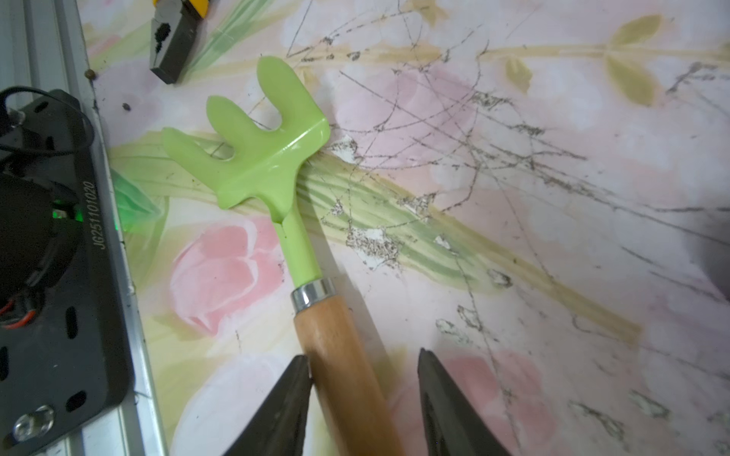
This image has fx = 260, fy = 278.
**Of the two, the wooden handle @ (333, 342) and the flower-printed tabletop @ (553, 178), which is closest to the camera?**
The nearer one is the wooden handle.

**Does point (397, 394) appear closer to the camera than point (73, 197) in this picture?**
yes

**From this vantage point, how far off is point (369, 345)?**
0.114 meters or so.

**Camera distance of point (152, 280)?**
Roughly 0.140 meters.

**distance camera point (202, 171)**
The camera is 0.139 meters from point (202, 171).

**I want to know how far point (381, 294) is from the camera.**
0.119 meters.

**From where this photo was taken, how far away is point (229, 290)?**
0.131 meters or so.

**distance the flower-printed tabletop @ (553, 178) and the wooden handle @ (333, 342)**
I get 0.119 meters.

